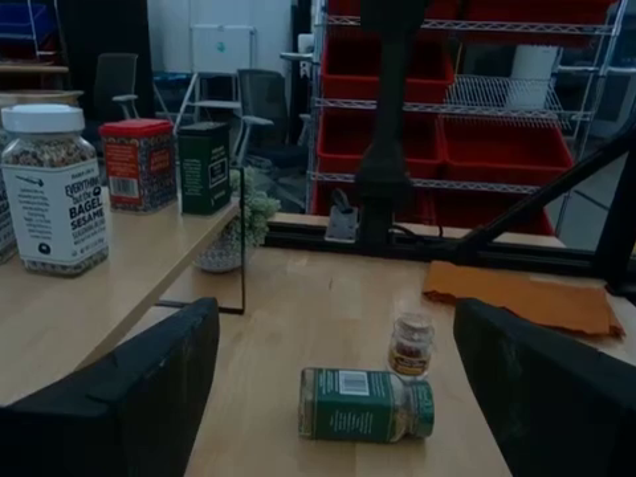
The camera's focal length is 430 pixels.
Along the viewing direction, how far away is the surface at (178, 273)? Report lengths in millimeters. 310 mm
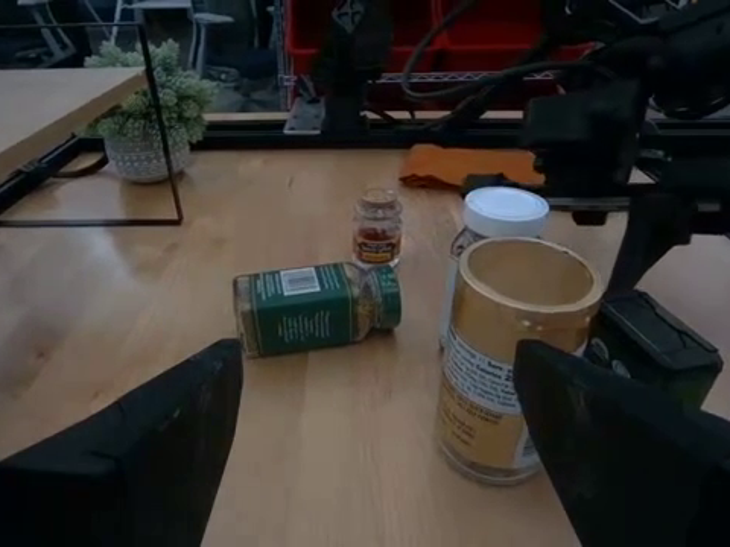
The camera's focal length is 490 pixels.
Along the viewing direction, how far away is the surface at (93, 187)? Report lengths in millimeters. 551 mm
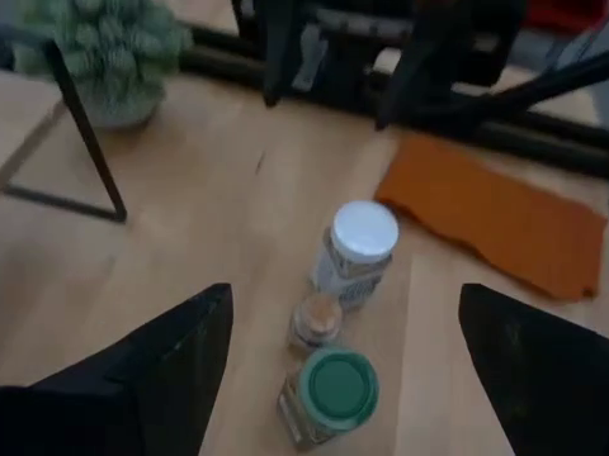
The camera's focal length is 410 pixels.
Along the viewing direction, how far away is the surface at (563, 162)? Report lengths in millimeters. 471 mm
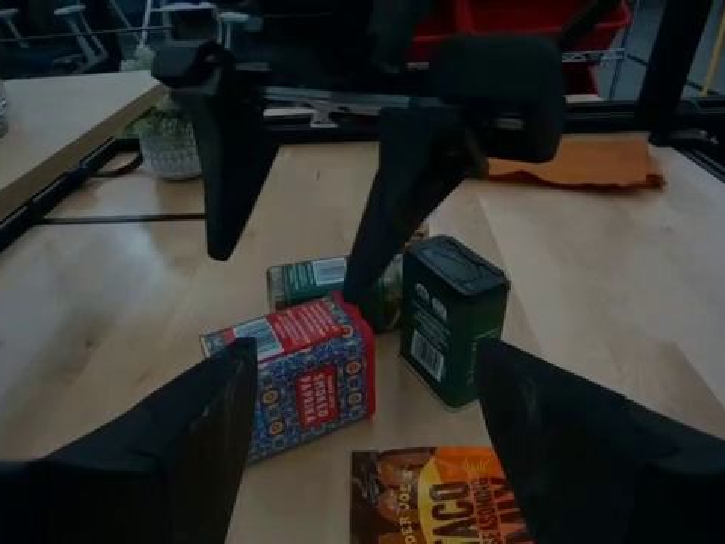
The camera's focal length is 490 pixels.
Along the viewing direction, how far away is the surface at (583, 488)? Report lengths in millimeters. 73 mm
